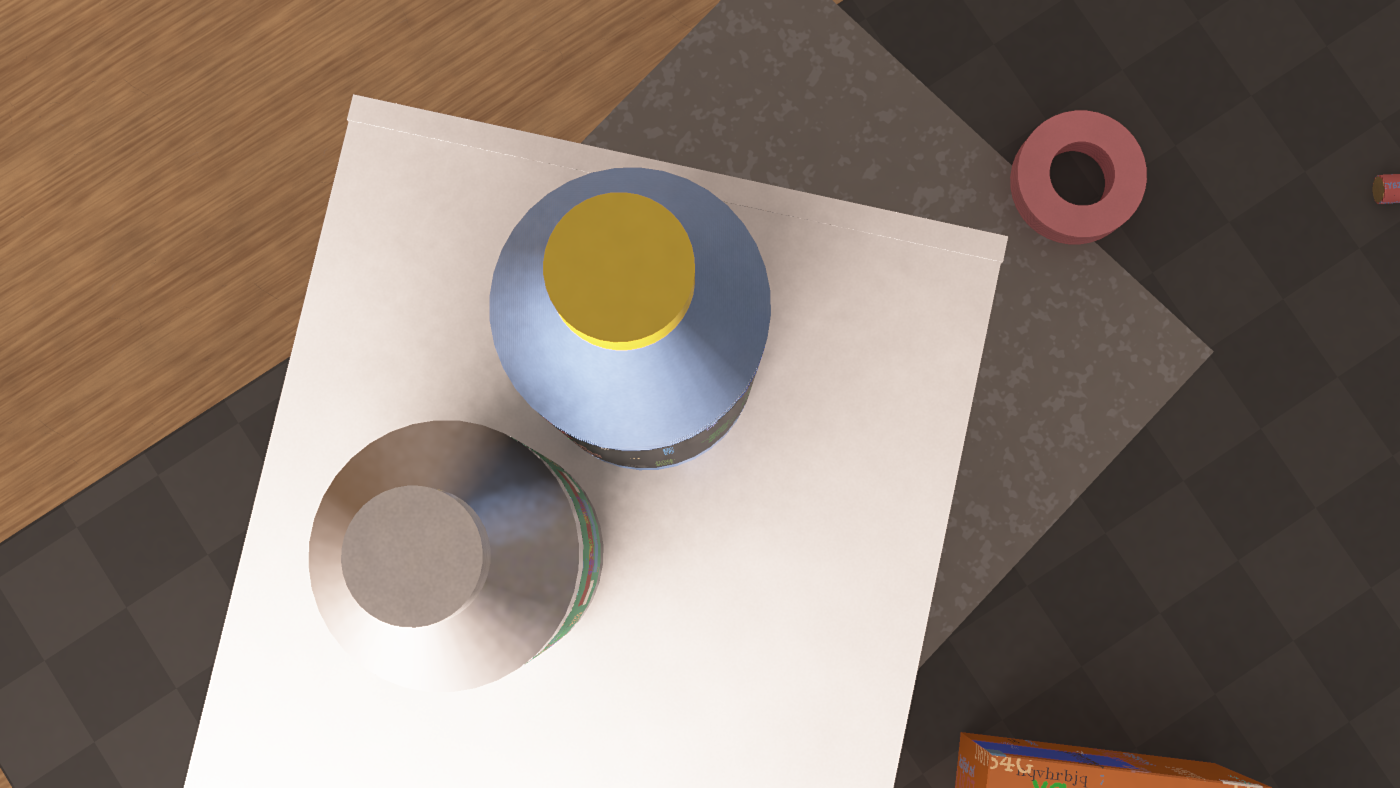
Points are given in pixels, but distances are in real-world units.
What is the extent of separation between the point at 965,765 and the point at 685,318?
0.468m

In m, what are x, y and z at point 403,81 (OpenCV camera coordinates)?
(-0.297, -0.313, 1.583)

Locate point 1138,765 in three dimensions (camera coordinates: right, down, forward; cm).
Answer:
(19.7, 16.7, 70.8)

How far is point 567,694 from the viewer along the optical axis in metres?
0.467

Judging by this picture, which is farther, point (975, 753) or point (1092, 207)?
point (1092, 207)

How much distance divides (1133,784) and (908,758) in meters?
0.117

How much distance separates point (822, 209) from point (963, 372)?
65 mm

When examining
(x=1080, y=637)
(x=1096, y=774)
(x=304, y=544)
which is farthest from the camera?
(x=1080, y=637)

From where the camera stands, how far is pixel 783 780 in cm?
46.4

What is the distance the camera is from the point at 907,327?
47.7 cm

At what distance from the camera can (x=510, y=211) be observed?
0.481 metres

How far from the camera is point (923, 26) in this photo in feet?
2.614

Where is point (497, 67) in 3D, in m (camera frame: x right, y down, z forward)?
(-0.203, -0.328, 1.584)

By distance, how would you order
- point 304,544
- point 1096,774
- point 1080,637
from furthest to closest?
point 1080,637 → point 1096,774 → point 304,544

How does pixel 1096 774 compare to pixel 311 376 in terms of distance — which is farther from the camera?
pixel 1096 774

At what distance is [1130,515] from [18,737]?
551 millimetres

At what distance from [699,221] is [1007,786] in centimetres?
41.8

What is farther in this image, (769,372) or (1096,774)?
(1096,774)

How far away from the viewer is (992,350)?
0.781 metres

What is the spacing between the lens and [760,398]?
475mm

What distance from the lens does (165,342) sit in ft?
5.111

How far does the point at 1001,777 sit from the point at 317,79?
3.748 feet

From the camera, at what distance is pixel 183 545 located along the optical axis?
2.532 feet
